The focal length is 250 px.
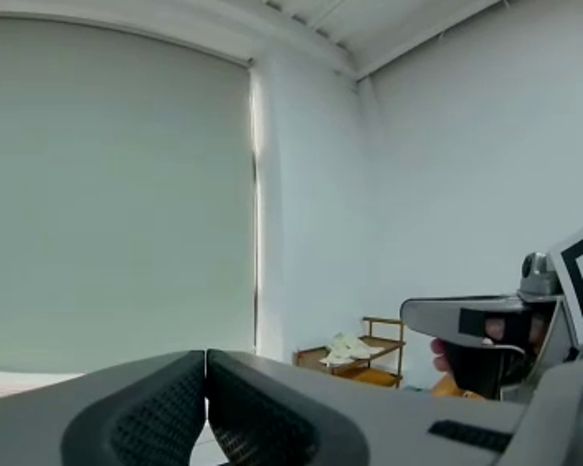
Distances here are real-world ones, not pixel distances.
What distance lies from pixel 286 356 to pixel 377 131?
217.8cm

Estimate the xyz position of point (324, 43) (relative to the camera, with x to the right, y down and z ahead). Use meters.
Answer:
(0.418, -1.758, 2.114)

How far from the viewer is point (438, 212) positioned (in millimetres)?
2117

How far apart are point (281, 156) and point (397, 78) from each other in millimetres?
1705

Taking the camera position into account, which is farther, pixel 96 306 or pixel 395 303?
pixel 395 303

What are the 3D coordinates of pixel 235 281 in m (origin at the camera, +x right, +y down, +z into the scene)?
(-0.341, 0.310, 1.534)

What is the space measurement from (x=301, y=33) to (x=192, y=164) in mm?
1579

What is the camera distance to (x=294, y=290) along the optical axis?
62.21 inches

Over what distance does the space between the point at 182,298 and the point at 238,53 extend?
189.9 cm

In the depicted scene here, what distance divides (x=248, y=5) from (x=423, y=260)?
2.466 m

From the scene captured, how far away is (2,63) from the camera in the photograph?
620mm

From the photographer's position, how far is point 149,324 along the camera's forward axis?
1138 millimetres

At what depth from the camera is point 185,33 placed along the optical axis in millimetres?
1409

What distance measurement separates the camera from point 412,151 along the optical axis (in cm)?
227.8

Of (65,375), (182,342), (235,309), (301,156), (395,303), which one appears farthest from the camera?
(395,303)

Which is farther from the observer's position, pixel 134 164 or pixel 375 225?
pixel 375 225

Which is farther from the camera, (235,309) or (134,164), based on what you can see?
(235,309)

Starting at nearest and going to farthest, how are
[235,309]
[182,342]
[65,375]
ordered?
[65,375] → [182,342] → [235,309]

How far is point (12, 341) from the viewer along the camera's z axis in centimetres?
64.5

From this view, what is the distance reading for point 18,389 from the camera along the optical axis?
0.685m

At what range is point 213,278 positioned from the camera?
4.712 feet

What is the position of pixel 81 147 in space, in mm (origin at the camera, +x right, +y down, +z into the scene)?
(-1076, -471, 969)

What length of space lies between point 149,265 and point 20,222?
2.360 ft
